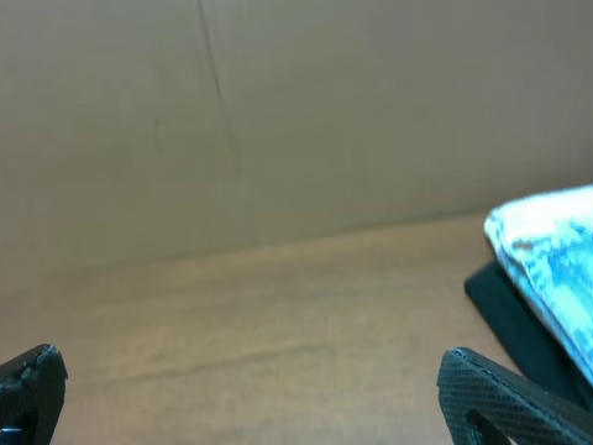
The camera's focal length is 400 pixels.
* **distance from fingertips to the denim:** 0.391 metres.
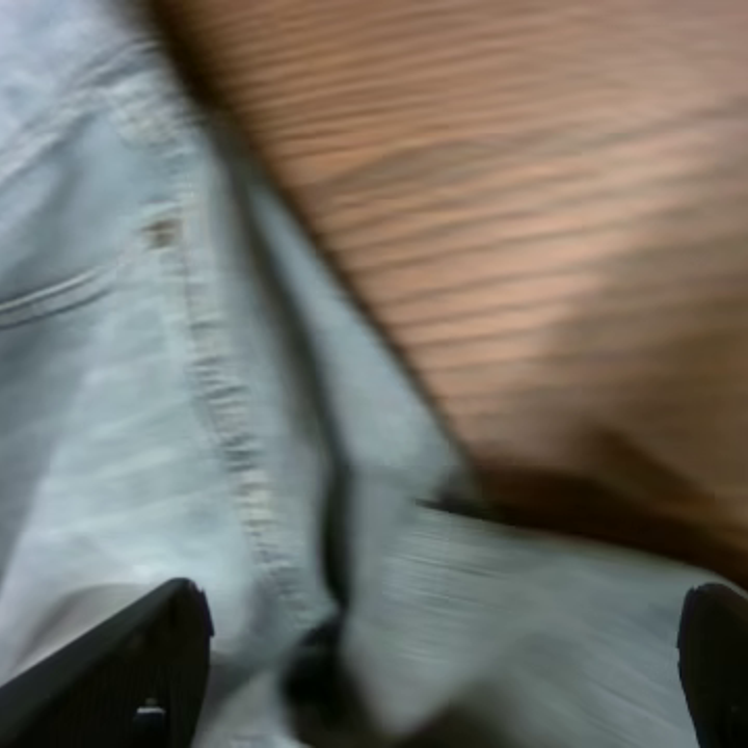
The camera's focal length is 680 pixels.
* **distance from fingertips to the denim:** 0.164 metres.
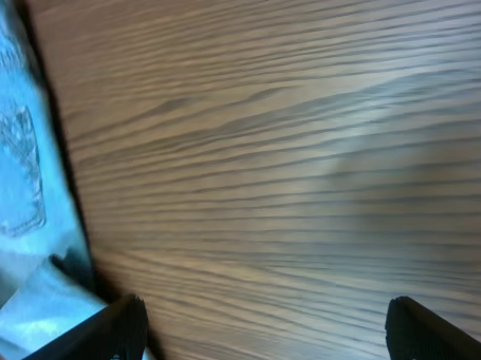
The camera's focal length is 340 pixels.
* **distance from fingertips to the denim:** 0.363 metres.
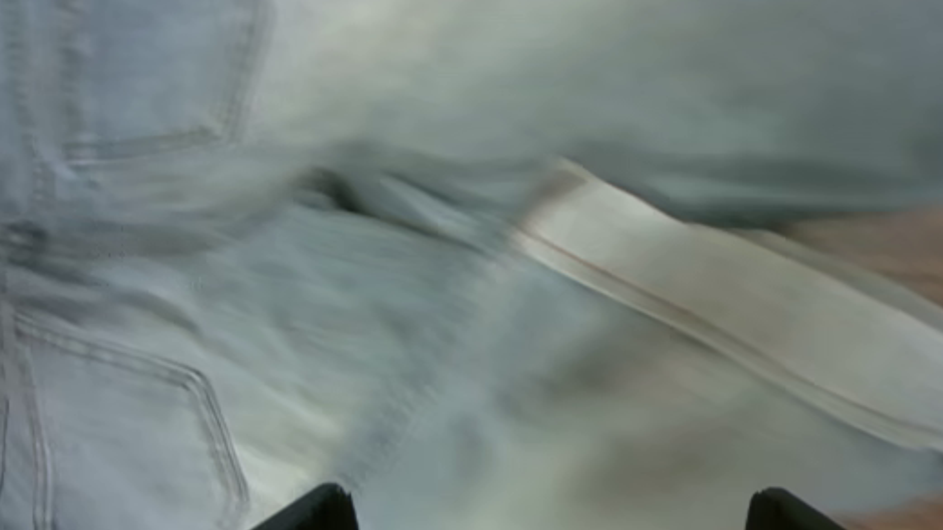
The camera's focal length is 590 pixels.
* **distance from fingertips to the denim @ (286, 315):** 0.218 metres.
